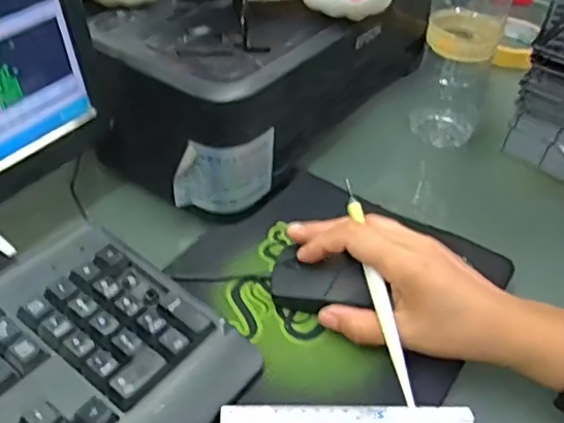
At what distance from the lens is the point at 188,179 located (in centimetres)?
46.5

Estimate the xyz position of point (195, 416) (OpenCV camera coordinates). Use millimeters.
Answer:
(-49, 116, 355)

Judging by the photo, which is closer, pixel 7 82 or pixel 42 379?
pixel 42 379

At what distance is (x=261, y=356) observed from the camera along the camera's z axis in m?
0.399

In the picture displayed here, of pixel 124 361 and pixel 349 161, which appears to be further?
pixel 349 161

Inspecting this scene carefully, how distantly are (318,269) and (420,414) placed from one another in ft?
0.375

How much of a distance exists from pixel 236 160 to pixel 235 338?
0.437ft

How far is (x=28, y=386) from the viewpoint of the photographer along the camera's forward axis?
0.340 metres

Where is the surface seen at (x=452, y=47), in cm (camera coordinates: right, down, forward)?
(14.7, -14.2, 52.9)

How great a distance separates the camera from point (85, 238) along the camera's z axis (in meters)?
0.422

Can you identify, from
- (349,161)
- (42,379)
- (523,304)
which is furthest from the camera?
(349,161)

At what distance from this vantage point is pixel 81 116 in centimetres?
44.0

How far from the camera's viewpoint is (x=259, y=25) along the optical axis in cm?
47.4

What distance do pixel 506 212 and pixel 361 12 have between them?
243 millimetres

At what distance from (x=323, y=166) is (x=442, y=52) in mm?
177

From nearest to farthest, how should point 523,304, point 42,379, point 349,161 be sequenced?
1. point 42,379
2. point 523,304
3. point 349,161

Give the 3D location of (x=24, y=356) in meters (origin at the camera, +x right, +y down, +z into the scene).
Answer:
(-0.146, 0.081, 0.351)

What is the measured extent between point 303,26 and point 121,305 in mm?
255

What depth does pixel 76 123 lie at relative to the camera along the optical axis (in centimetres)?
43.9

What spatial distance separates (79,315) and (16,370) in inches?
1.82

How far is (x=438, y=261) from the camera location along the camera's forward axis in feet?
1.277

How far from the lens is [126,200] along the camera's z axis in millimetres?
496

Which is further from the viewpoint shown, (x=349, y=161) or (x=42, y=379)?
(x=349, y=161)
